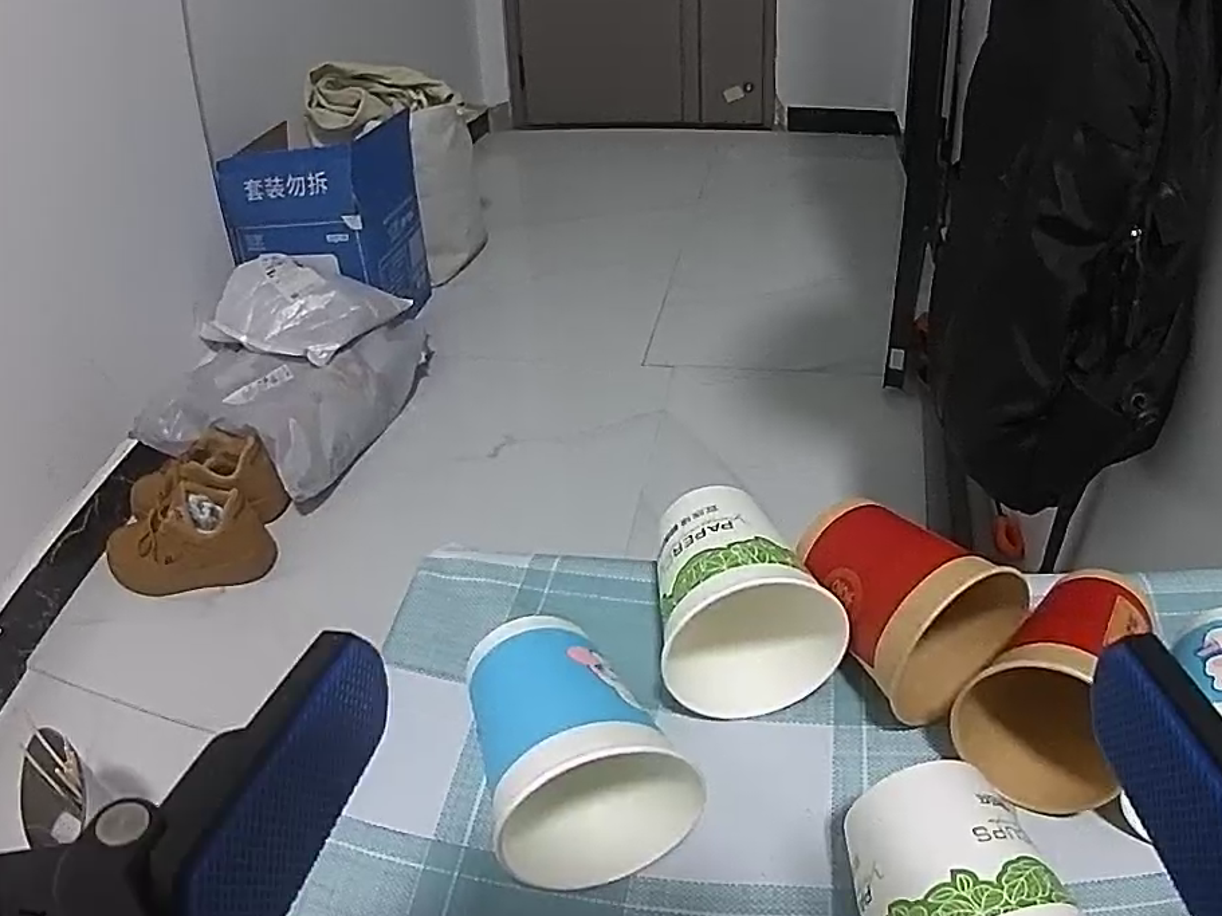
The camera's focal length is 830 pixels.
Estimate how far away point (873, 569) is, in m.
0.305
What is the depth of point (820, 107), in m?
2.397
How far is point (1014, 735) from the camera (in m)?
0.288
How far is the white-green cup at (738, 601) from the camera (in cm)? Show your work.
Physical size: about 6.4 cm
Edge pixels: (658, 606), (835, 597)
Apparent size = sqrt((835 - 658)^2 + (606 - 597)^2) = 177 px
Depth = focal length * physical size / apparent size = 830 * 6.4 / 177 = 30.0 cm
